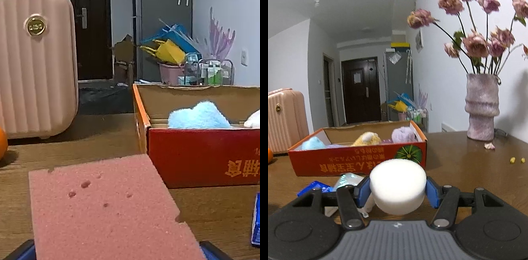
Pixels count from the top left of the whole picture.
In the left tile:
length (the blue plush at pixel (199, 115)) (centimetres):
6.0
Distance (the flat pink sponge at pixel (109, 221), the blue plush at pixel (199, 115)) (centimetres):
23.0
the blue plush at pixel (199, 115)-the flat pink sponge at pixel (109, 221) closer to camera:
flat pink sponge
